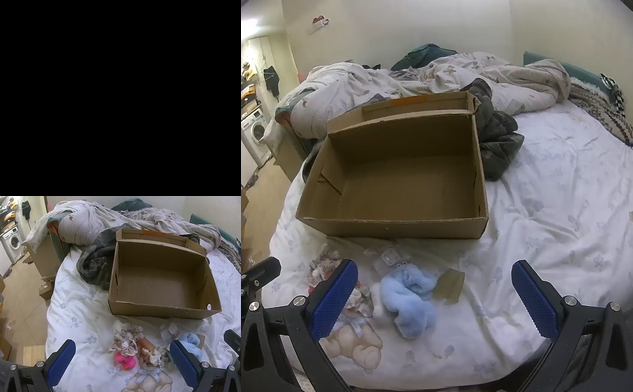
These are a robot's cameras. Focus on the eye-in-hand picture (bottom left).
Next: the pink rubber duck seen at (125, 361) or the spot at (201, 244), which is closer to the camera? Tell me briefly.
Should be the pink rubber duck seen at (125, 361).
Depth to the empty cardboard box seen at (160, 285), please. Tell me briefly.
Looks like 34.1 centimeters.
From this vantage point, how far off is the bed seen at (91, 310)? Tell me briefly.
It's about 29.4 centimeters away.
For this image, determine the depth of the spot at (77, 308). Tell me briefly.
It's roughly 30.1 centimeters from the lens.
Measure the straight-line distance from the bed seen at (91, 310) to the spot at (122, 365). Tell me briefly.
About 16.1 centimeters apart.
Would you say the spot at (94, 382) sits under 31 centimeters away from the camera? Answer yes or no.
yes
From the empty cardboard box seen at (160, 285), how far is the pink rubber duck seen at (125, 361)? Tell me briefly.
Straight line: 25.0 centimeters.
